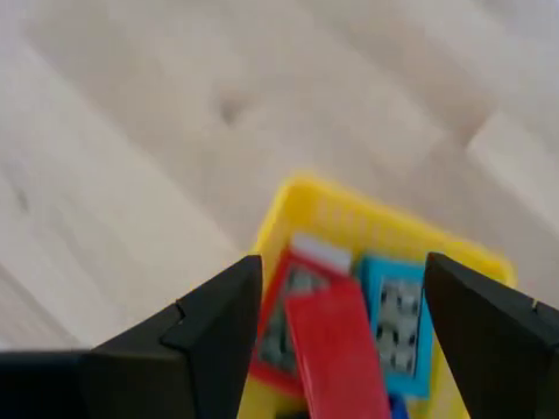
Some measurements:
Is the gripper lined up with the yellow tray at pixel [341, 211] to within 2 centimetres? Yes.
